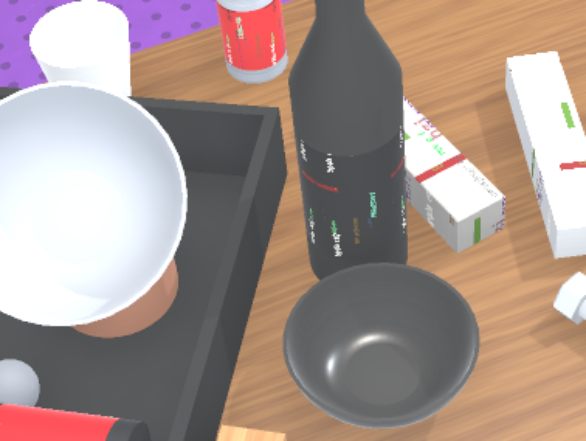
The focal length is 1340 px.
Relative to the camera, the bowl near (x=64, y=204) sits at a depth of 99.0 cm.
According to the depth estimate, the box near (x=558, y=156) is 104.2 cm from the camera.
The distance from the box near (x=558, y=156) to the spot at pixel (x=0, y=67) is 161.8 cm.
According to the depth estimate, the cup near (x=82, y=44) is 116.6 cm from the camera.
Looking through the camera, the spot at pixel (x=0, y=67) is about 246.0 cm away.
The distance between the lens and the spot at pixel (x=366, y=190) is 92.8 cm.
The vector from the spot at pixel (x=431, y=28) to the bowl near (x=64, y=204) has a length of 39.5 cm.
